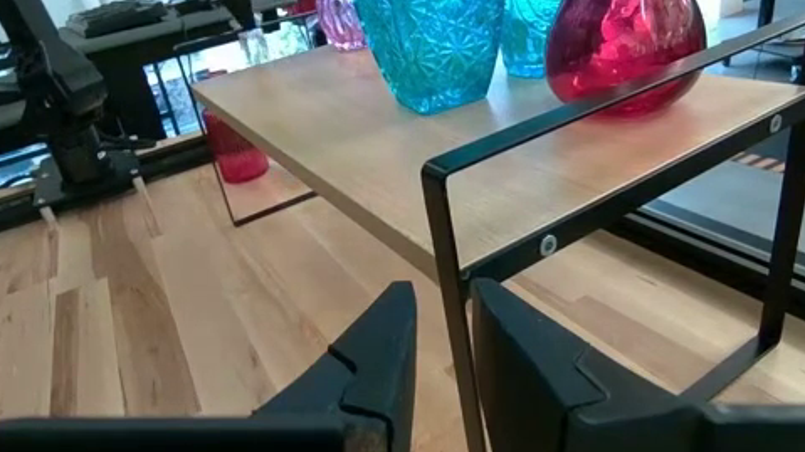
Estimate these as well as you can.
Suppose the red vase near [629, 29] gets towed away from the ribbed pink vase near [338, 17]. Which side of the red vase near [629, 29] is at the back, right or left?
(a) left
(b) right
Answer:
a
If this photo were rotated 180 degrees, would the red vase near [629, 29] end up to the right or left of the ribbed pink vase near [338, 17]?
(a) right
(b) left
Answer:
b
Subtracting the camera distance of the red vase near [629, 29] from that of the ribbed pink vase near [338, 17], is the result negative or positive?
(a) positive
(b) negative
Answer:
a
